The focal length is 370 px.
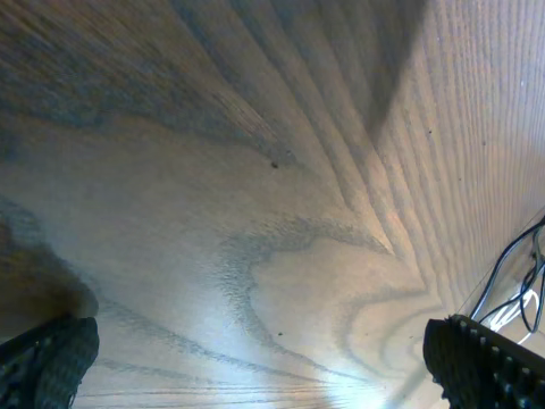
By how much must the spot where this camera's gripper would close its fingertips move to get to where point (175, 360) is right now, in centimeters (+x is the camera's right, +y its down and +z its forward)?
(-3.1, 2.2, 3.5)

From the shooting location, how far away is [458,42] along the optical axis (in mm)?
124

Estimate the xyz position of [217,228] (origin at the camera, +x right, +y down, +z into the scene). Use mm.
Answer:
(-16, 7, 105)

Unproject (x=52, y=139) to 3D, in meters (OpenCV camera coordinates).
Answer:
(-0.040, -0.012, 0.066)

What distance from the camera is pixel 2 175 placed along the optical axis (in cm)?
6.4

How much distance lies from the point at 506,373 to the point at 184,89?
0.09 m

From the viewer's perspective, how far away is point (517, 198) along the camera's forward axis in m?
0.28

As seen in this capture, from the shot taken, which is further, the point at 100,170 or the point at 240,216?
the point at 240,216

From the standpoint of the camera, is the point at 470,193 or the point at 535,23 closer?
the point at 535,23

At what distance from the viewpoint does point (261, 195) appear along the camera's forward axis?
108mm

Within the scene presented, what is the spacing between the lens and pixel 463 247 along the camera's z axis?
0.878 feet

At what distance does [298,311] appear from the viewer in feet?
0.54

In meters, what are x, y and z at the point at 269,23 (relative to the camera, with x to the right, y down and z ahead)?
(-0.001, -0.039, 0.079)

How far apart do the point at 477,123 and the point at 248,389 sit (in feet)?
0.55

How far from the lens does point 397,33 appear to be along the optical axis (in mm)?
104

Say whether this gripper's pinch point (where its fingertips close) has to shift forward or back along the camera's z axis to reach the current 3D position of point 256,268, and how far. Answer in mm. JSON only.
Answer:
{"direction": "forward", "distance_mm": 33}

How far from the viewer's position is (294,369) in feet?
0.68

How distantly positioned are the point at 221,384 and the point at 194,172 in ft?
0.38

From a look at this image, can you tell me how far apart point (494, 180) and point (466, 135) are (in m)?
0.08

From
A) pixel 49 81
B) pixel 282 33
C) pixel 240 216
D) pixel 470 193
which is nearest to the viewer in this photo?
pixel 49 81

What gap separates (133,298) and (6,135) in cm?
5.5

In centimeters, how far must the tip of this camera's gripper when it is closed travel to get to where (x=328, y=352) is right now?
14.5

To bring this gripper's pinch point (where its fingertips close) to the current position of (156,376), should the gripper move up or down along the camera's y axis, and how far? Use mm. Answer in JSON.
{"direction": "down", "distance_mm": 27}

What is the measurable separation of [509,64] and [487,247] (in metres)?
0.20

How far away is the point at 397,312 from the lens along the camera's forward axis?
0.27 metres

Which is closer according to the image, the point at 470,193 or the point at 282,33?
the point at 282,33

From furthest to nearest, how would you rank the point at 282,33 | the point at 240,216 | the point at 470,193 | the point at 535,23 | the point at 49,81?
the point at 470,193 → the point at 535,23 → the point at 240,216 → the point at 282,33 → the point at 49,81
